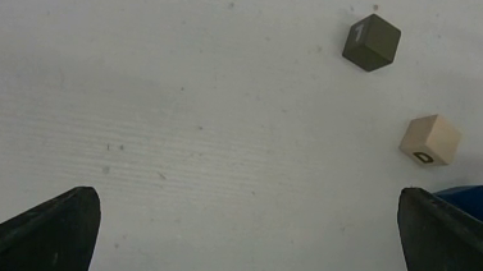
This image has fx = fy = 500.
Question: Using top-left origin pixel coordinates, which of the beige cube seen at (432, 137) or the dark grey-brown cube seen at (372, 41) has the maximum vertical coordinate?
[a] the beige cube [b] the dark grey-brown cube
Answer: [a]

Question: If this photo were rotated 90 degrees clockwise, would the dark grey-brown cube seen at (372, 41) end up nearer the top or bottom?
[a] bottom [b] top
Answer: [a]

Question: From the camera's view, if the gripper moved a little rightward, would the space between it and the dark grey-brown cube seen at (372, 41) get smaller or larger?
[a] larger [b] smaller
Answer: [b]

